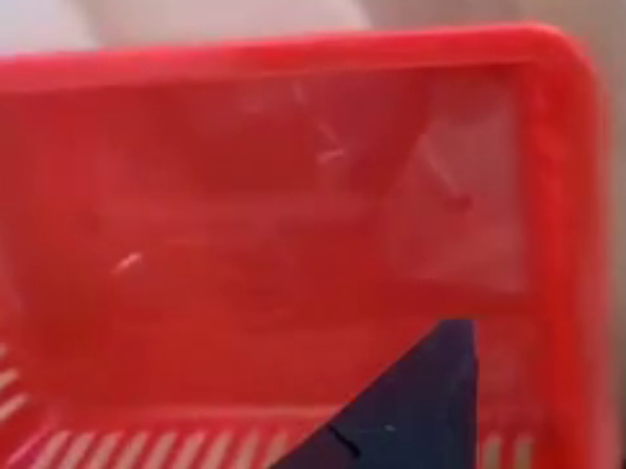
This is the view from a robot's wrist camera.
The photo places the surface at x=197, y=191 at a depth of 18.9 centimeters.
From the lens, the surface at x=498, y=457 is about 18.2 centimeters away.
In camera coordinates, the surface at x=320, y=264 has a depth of 18.9 centimeters.
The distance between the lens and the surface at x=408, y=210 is 17.7 centimeters.
